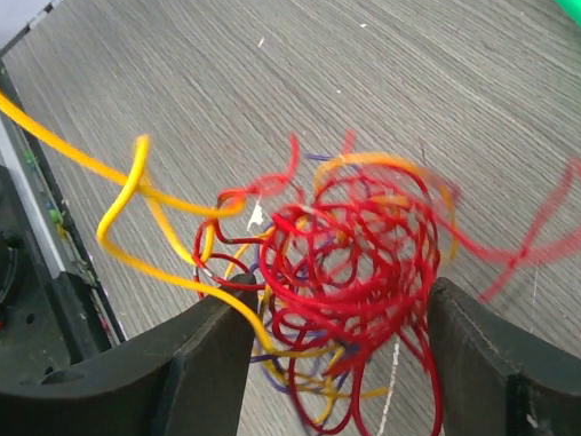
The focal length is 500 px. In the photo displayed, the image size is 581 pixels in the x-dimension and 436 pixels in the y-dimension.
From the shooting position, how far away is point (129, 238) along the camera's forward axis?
1.018 feet

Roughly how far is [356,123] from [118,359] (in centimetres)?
20.2

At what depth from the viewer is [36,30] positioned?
46.1 centimetres

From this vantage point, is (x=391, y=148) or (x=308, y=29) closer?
(x=391, y=148)

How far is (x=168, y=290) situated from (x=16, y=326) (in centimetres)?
10.0

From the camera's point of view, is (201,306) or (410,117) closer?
(201,306)

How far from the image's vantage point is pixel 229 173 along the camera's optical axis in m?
0.293

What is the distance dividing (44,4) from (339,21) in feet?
1.256

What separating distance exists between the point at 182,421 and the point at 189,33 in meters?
0.323

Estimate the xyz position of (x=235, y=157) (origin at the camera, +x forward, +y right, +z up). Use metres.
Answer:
(0.296, -0.031, 0.035)

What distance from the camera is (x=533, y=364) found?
0.249 ft

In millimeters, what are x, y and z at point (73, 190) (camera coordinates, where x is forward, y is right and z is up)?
(352, -144, 18)

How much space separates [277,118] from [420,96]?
0.084 m

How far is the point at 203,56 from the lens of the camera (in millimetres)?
344

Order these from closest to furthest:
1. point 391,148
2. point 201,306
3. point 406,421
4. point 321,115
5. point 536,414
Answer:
point 536,414 → point 201,306 → point 406,421 → point 391,148 → point 321,115

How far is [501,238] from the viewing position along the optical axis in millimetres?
206

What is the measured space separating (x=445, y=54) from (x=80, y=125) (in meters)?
0.263

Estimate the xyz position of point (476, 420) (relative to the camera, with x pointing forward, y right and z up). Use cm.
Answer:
(9.0, 3.5, -3.9)

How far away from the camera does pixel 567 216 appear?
19.6cm

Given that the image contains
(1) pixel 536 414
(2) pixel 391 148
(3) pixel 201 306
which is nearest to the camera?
(1) pixel 536 414

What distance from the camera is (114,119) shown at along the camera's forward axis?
36.1cm

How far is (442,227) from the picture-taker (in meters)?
0.220

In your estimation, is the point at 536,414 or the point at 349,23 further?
the point at 349,23
